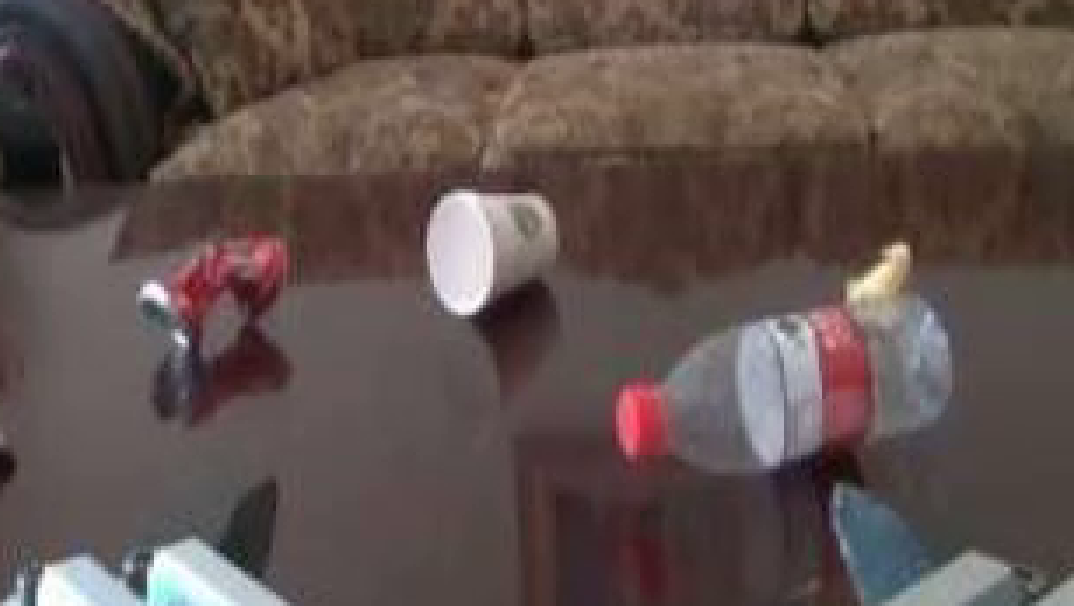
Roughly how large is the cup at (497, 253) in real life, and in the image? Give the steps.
Real size ≈ 10.7 cm
Edge pixels: (428, 253), (554, 253)
Size in the image = 554 - 428 = 126 px
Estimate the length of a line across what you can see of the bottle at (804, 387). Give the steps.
Real size ≈ 17.7 cm
Edge pixels: (667, 453), (938, 323)
Size in the image = √((938 - 667)² + (453 - 323)²) = 301 px
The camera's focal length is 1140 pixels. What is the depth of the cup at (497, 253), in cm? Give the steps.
Depth = focal length · real size / size in the image = 1140 · 10.7 / 126 = 96.8 cm
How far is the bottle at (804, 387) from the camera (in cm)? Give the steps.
Depth = focal length · real size / size in the image = 1140 · 17.7 / 301 = 67.0 cm
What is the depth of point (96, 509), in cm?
69.7
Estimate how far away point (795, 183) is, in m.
1.17
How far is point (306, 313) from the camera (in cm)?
95.9
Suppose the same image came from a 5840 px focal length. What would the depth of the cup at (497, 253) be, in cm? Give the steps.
Depth = focal length · real size / size in the image = 5840 · 10.7 / 126 = 495.9 cm
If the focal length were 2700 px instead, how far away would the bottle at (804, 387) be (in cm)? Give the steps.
Depth = focal length · real size / size in the image = 2700 · 17.7 / 301 = 158.8 cm
